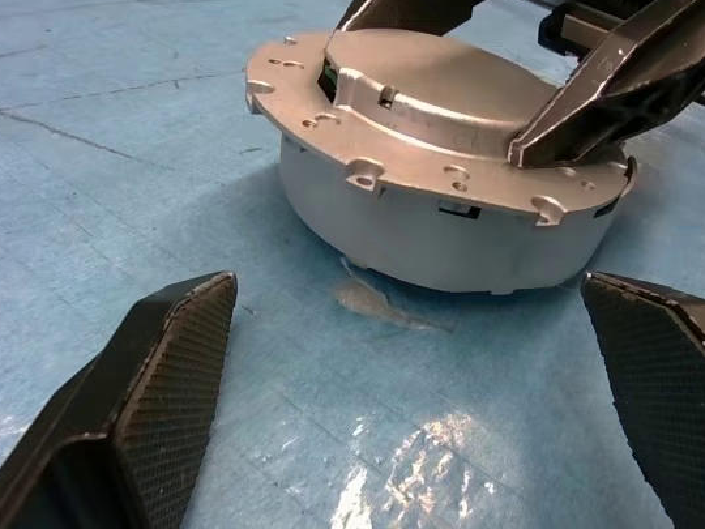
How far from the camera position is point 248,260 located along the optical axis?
122mm

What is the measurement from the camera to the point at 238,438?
9.0cm

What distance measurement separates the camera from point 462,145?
0.107 meters

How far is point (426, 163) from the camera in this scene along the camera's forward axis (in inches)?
3.97

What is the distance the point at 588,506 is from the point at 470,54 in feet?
0.365

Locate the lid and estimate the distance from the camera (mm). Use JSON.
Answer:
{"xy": [431, 82], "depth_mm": 116}

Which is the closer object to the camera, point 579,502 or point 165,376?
point 165,376

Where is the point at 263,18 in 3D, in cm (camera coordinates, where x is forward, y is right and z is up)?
(24.9, -4.4, 12.0)

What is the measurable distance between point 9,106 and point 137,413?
5.37 inches

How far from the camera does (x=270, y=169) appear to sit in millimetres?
152

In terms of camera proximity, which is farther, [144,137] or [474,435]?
[144,137]

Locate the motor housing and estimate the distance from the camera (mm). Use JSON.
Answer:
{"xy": [445, 226], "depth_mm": 102}

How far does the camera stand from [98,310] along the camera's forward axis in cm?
10.5

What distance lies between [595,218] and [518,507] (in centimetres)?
6.1

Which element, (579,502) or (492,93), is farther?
(492,93)

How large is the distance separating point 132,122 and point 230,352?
3.70 inches

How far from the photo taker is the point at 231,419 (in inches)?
3.63

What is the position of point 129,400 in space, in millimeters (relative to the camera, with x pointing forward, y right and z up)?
(62, -26, -16)

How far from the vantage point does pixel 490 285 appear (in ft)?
0.376
